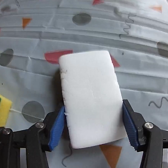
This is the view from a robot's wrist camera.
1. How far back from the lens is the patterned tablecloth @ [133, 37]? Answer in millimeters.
161 millimeters
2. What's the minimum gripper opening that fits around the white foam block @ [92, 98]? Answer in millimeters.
55 millimeters
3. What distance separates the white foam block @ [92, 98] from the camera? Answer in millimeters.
107 millimeters
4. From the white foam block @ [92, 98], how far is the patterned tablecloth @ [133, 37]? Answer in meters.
0.110 meters
